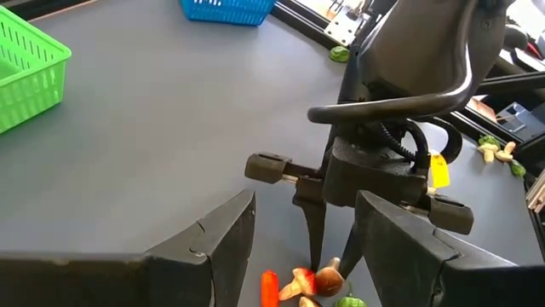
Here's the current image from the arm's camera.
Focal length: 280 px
If a horizontal line swept up the image from its bottom edge, which would it touch first, the bright green toy pepper at (339, 54) or the red chili at (269, 278)?
The red chili.
Would the red chili at (269, 278) take up more of the picture if it were relocated to the bright green toy pepper at (339, 54)'s position?
No.
To line up the gripper with the bright green toy pepper at (339, 54), which way, right or left, should the bright green toy pepper at (339, 54) be moved in the camera's view?
Left.
If you swept your eyes down from the top edge of the picture, which of the bright green toy pepper at (339, 54) or the red chili at (269, 278) would you come to first?
The bright green toy pepper.
